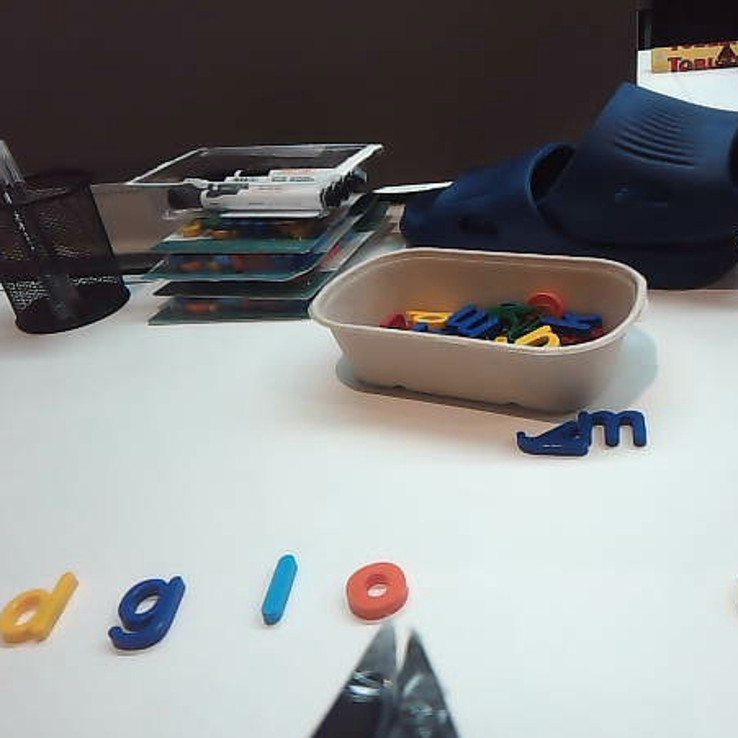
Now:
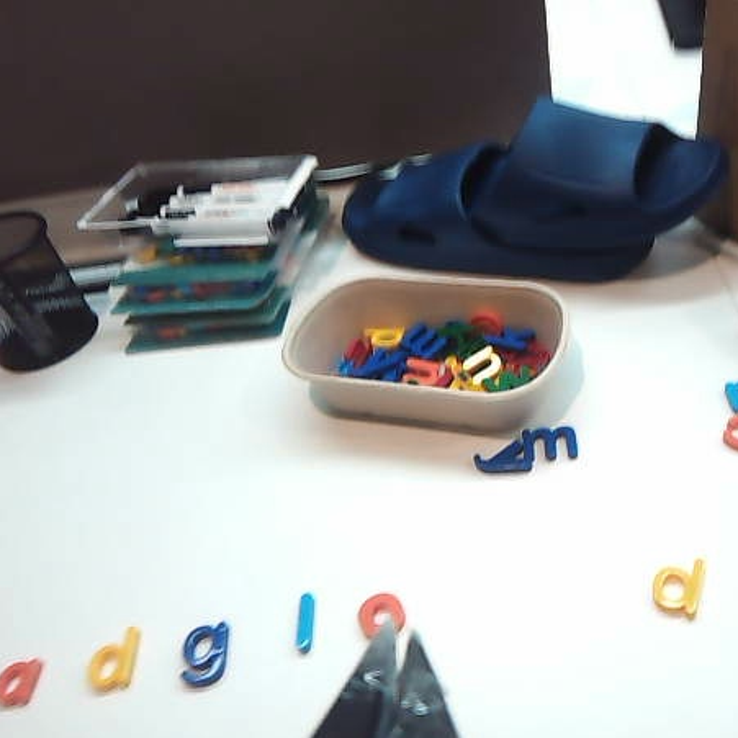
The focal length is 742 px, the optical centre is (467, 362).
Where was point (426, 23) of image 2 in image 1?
[511, 32]
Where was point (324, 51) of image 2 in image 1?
[404, 55]
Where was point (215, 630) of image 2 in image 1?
[166, 585]
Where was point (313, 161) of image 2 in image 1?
[377, 146]
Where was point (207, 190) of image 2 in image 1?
[264, 174]
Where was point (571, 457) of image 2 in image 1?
[638, 444]
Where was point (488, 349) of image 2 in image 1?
[545, 328]
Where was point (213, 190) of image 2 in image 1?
[270, 173]
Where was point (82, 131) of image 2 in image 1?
[153, 121]
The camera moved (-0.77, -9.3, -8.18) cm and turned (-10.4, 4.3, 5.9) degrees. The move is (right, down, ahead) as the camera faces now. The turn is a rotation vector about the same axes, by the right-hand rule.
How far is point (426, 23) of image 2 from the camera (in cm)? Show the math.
In image 1: (511, 32)
Lens distortion: small
Corrected for the turn = (511, 32) rotated by (10.4, -4.3, -5.9) degrees = (412, -146)
Parallax in y = -146 - 23 = -169 px
Pixels from centre = -146 - 362 = -508 px
Depth = (focal length · move down - pixels from centre · move ahead) / parallax = (742 · (-9.3) - (-508) · (-8.18)) / (-169) = (-6900.6 - 4155.44) / (-169) = -11056.04 / (-169) = 65.4 cm
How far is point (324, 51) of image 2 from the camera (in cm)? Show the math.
In image 1: (404, 55)
Lens distortion: small
Corrected for the turn = (404, 55) rotated by (10.4, -4.3, -5.9) degrees = (296, -110)
Parallax in y = -110 - 51 = -161 px
Pixels from centre = -110 - 362 = -472 px
Depth = (focal length · move down - pixels from centre · move ahead) / parallax = (742 · (-9.3) - (-472) · (-8.18)) / (-161) = (-6900.6 - 3860.96) / (-161) = -10761.56 / (-161) = 66.8 cm
